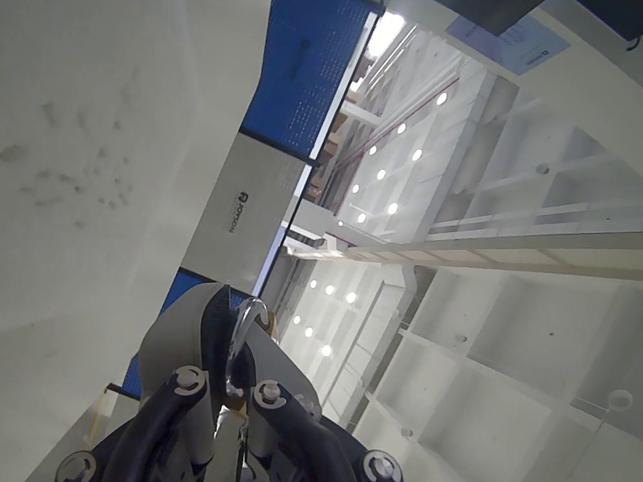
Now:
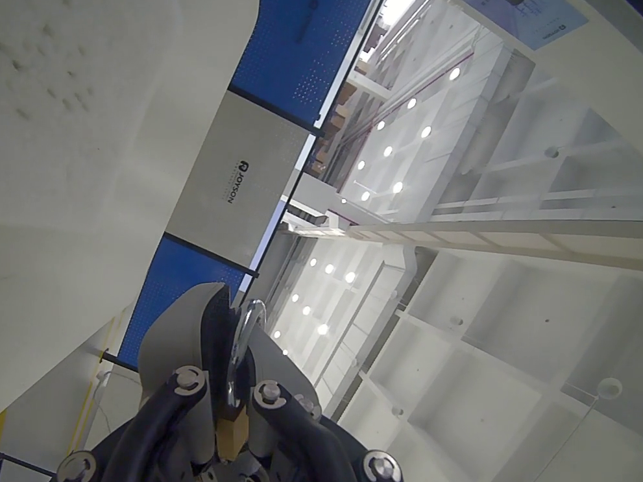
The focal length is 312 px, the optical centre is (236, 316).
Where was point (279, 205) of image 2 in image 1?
[280, 231]
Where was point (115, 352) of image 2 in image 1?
[120, 383]
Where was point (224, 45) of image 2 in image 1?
[234, 110]
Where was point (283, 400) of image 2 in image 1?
on the gripper
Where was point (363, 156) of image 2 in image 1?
[357, 179]
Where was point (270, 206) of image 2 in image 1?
[271, 232]
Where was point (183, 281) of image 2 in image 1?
hidden
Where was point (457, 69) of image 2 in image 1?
[444, 94]
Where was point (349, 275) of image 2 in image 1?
[350, 295]
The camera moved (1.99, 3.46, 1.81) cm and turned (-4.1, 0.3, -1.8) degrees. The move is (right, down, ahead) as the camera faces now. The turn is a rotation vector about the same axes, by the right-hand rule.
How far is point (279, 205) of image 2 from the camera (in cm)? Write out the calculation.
In image 1: (280, 231)
Lens distortion: small
With the camera's turn undone = (280, 231) rotated by (4.1, -0.3, 1.8) degrees = (282, 208)
Shift in x = 282 - 279 = 3 px, too small to triangulate
Estimated depth ≈ 276.7 cm
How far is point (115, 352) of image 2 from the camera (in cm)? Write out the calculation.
In image 1: (120, 383)
Lens distortion: small
With the camera's turn undone = (120, 383) rotated by (4.1, -0.3, 1.8) degrees = (118, 356)
Shift in y = 356 - 352 = 4 px, too small to triangulate
Estimated depth ≈ 323.0 cm
